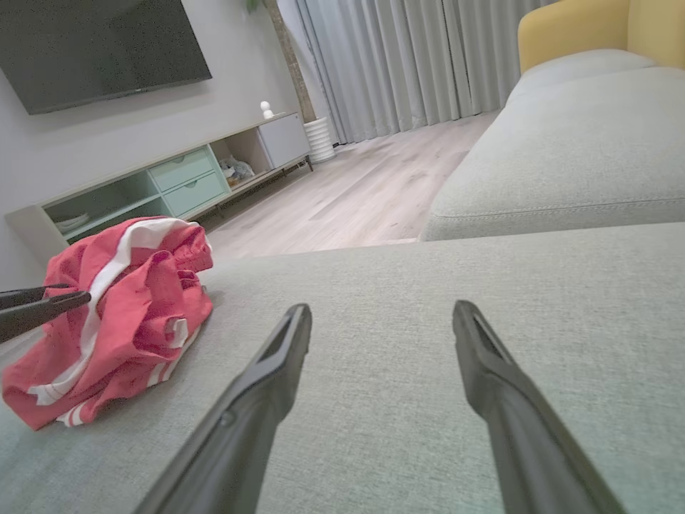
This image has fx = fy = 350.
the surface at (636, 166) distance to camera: 0.43 m
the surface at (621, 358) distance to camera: 0.16 m
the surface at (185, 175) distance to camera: 2.18 m
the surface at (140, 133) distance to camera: 2.33 m
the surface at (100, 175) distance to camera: 2.14 m
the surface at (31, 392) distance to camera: 0.28 m
